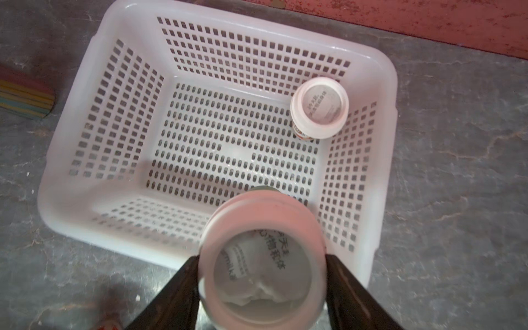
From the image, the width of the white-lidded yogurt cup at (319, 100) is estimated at 6.9 cm.
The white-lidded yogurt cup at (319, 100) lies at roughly 23.0 cm from the camera.
